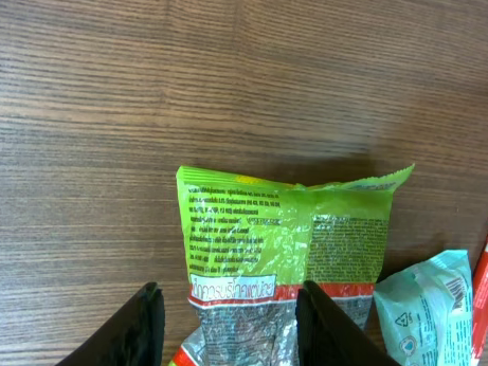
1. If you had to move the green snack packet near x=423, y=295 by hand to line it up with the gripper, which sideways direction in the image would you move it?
Left
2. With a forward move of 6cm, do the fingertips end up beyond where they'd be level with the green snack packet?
Nope
